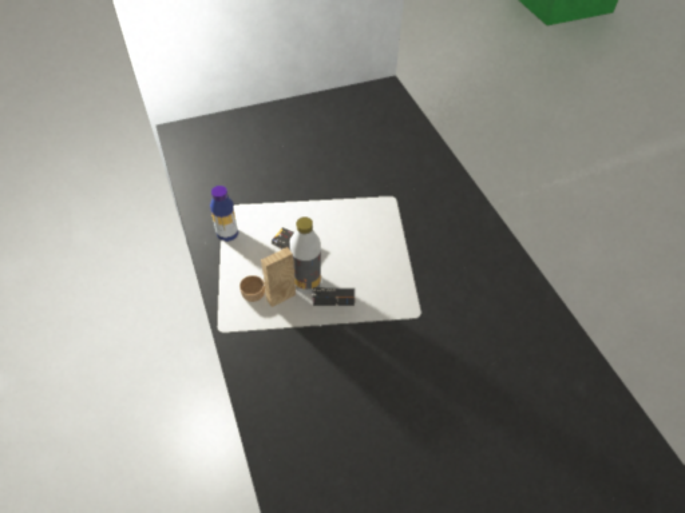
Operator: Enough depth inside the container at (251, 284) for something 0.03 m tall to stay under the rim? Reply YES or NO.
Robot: NO
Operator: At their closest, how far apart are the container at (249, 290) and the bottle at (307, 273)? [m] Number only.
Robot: 0.06
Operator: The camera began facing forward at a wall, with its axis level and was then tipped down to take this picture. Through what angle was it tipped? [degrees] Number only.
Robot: 51
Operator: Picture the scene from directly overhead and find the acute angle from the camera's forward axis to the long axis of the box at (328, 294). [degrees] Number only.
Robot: 88
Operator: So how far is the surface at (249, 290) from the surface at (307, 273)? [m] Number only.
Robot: 0.13
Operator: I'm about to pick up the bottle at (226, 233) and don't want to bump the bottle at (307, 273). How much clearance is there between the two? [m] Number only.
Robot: 0.16
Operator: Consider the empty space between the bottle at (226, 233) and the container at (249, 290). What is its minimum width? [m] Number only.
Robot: 0.12
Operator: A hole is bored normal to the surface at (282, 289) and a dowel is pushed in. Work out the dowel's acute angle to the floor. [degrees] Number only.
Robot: 0
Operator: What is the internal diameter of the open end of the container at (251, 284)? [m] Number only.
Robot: 0.04
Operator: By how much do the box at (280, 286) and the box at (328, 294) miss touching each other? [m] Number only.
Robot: 0.03
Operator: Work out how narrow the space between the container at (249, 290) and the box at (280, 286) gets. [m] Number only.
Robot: 0.01
